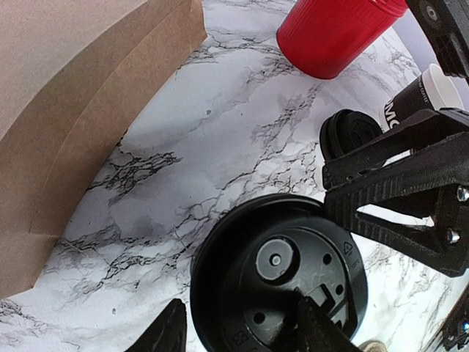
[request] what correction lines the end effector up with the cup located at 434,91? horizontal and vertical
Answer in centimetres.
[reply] Translate 22.6 centimetres to the right and 9.3 centimetres up.
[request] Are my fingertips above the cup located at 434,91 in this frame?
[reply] No.
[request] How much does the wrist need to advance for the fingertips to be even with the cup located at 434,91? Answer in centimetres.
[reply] 17.6 centimetres or so.
